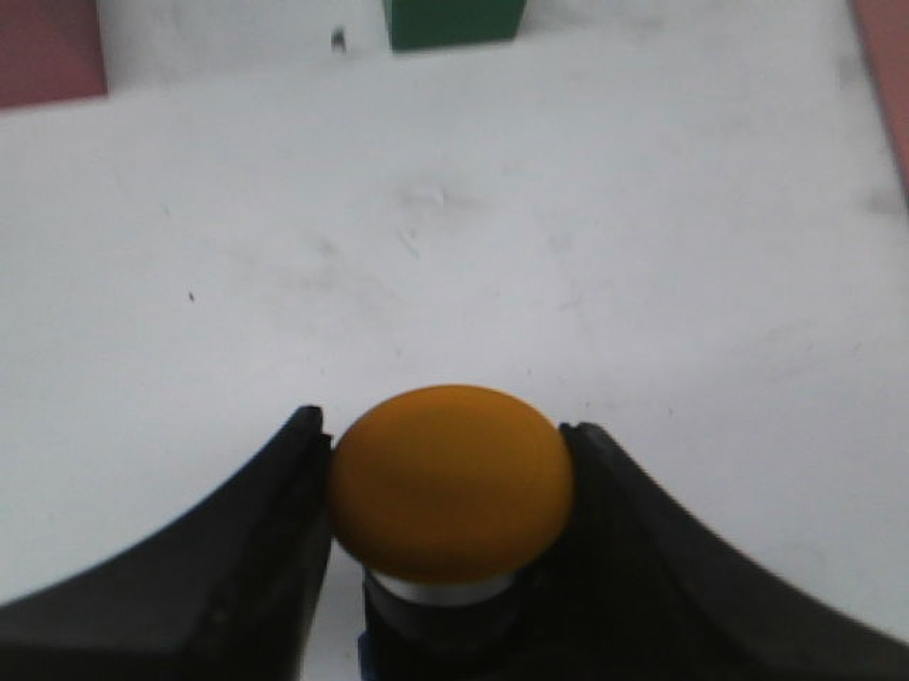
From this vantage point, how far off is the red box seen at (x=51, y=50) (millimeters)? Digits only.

218

